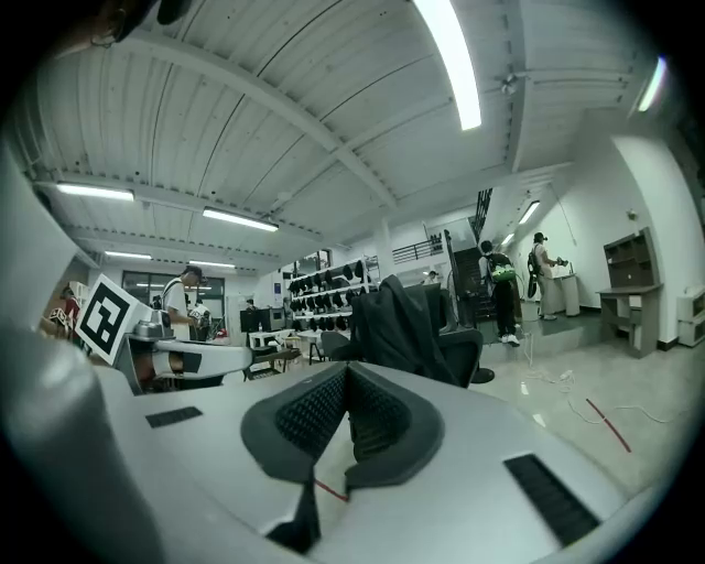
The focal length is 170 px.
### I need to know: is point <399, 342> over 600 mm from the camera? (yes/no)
no

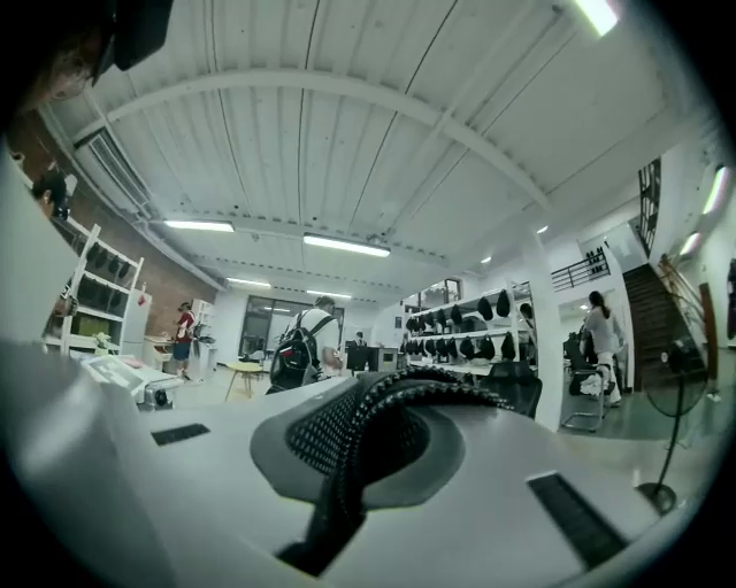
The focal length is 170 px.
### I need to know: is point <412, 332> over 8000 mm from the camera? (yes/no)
no

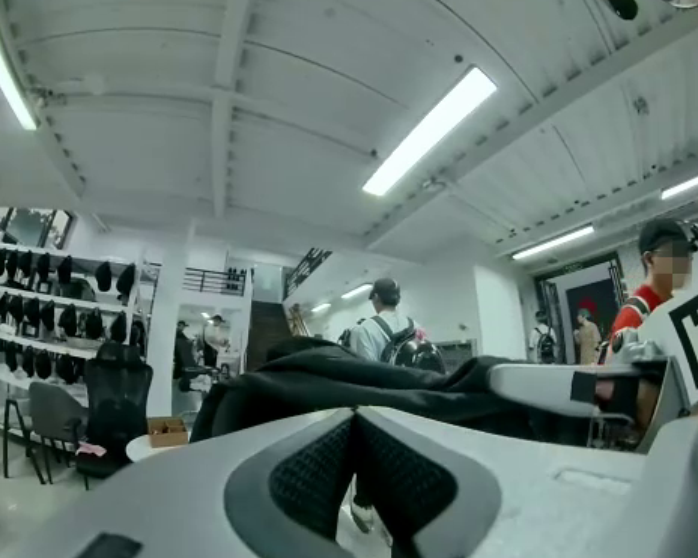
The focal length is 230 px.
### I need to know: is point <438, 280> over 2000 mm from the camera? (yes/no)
yes

